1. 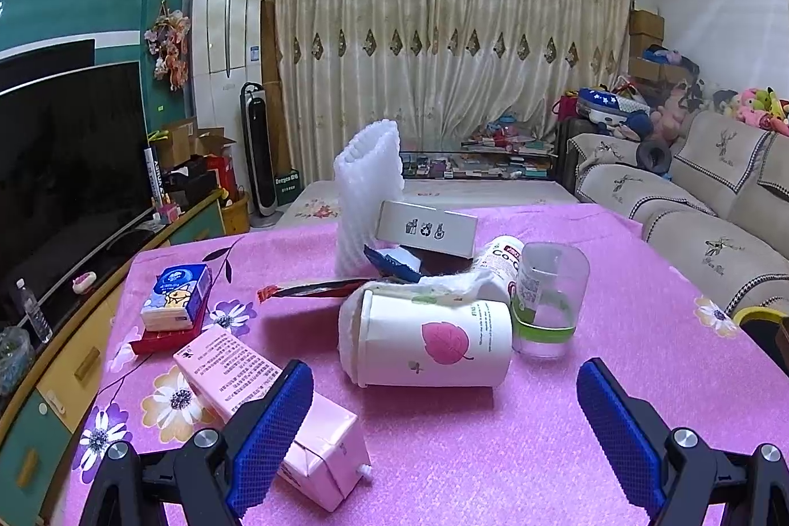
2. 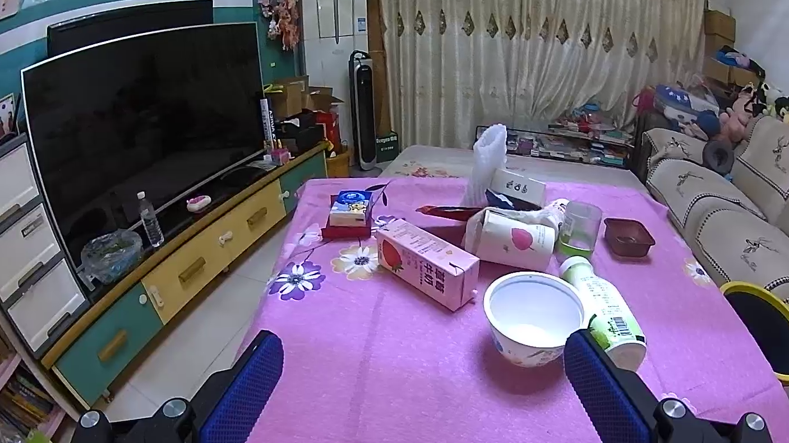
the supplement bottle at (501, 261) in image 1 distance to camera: 26.8 centimeters
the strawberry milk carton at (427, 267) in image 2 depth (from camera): 34.5 centimeters
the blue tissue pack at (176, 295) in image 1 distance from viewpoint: 23.8 centimeters
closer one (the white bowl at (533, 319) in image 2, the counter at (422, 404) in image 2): the counter
